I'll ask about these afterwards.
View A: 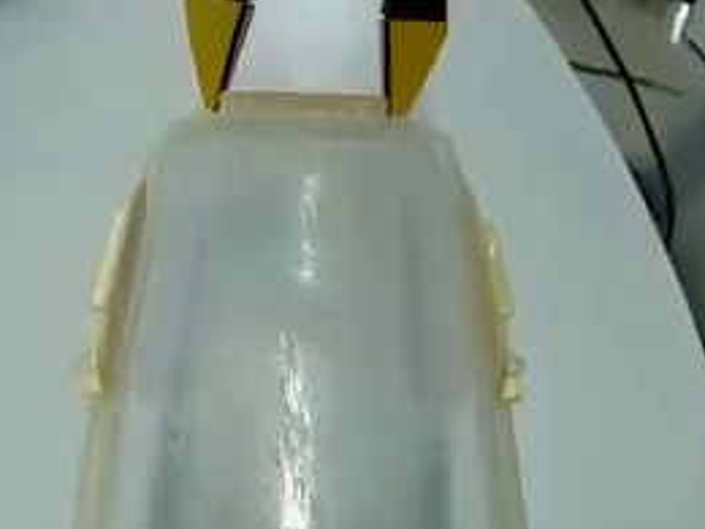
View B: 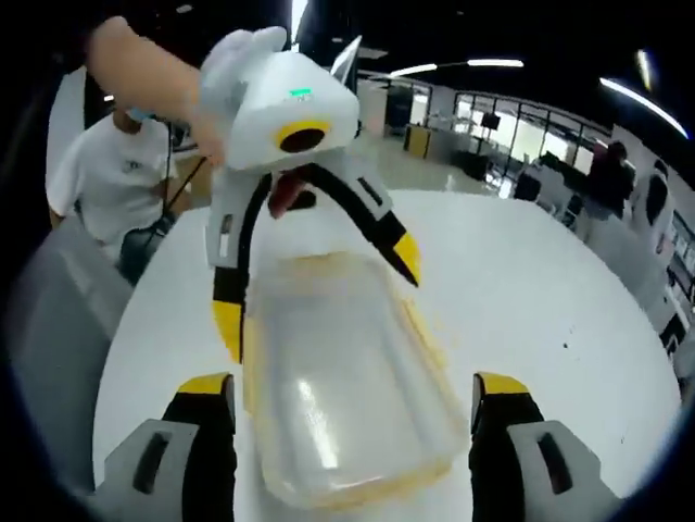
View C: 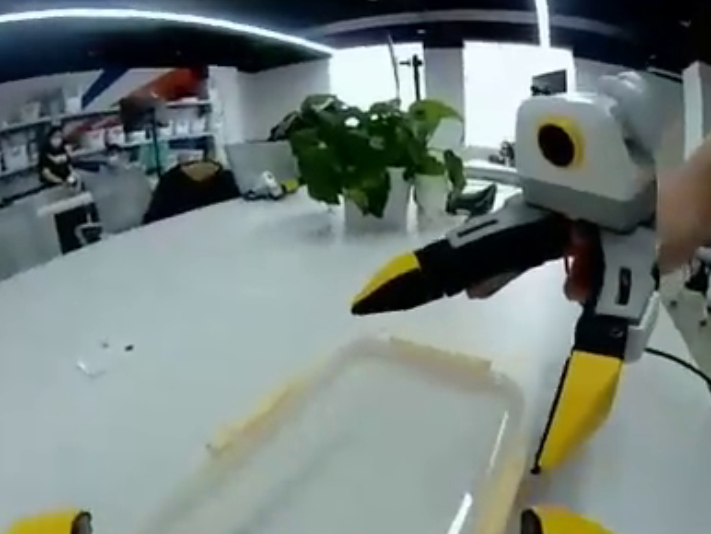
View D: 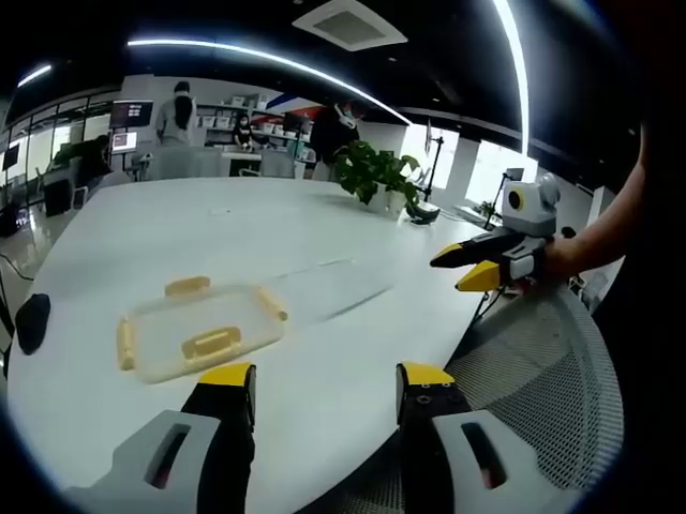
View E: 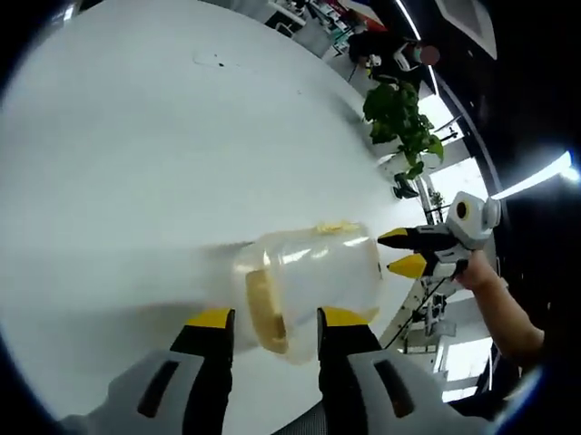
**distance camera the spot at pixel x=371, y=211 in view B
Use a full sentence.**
The distance from the camera to the spot at pixel x=371, y=211 in view B is 15.9 centimeters.

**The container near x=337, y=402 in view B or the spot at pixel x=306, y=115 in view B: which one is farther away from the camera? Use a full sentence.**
Between the container near x=337, y=402 in view B and the spot at pixel x=306, y=115 in view B, the object deeper in the scene is the container near x=337, y=402 in view B.

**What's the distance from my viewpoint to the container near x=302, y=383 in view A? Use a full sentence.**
The z-distance from the camera to the container near x=302, y=383 in view A is 21.2 centimeters.

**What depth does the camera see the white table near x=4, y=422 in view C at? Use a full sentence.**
Relative to the camera, the white table near x=4, y=422 in view C sits at a depth of 21.9 centimeters.

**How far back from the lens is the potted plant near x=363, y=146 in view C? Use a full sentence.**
The range from the camera to the potted plant near x=363, y=146 in view C is 70.0 centimeters.

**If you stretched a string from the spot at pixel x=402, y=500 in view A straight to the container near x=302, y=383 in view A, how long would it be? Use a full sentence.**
Taking depth into account, the spot at pixel x=402, y=500 in view A and the container near x=302, y=383 in view A are 5.7 centimeters apart.

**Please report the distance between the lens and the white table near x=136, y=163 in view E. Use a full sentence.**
Along the camera's viewing axis, the white table near x=136, y=163 in view E is 13.8 centimeters out.

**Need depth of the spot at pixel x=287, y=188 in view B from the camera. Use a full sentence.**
The distance from the camera to the spot at pixel x=287, y=188 in view B is 15.7 centimeters.

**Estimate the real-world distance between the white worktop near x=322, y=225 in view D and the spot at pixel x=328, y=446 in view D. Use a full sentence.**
The distance from the white worktop near x=322, y=225 in view D to the spot at pixel x=328, y=446 in view D is 54.1 centimeters.

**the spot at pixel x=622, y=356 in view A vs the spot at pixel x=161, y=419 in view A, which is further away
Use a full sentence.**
For the spot at pixel x=622, y=356 in view A versus the spot at pixel x=161, y=419 in view A, the deeper object is the spot at pixel x=622, y=356 in view A.

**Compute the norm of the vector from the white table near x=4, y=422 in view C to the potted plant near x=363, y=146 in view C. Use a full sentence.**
A straight line from the white table near x=4, y=422 in view C to the potted plant near x=363, y=146 in view C would be 67.8 centimeters long.

